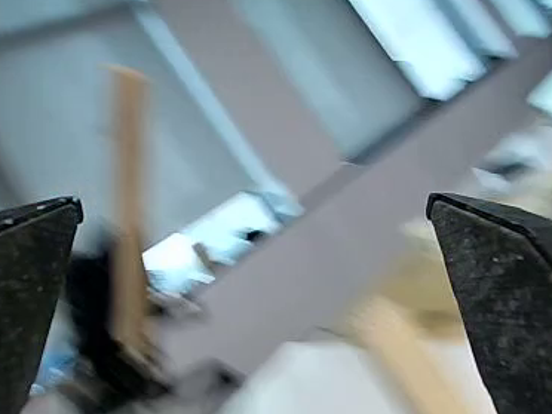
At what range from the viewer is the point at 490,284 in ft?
0.265

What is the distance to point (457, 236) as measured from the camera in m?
0.091

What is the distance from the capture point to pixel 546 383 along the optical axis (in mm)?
68

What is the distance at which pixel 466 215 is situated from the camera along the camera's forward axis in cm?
8.8

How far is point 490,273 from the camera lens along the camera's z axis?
8.1cm

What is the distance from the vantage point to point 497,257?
78 mm

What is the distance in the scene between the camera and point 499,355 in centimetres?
7.9

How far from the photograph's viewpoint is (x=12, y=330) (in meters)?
0.071
